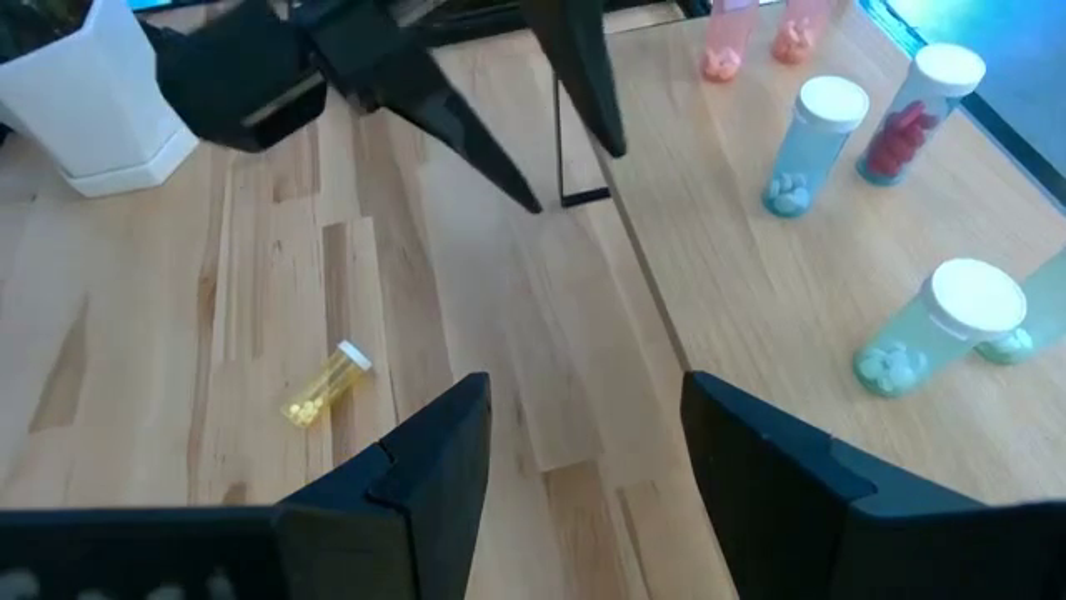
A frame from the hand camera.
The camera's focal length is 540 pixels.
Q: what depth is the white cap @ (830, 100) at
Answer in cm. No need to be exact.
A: Roughly 21 cm
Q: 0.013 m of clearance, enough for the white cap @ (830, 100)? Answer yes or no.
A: No
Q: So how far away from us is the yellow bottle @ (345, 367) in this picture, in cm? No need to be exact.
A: Roughly 38 cm
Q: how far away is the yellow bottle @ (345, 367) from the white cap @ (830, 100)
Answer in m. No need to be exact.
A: Roughly 0.33 m
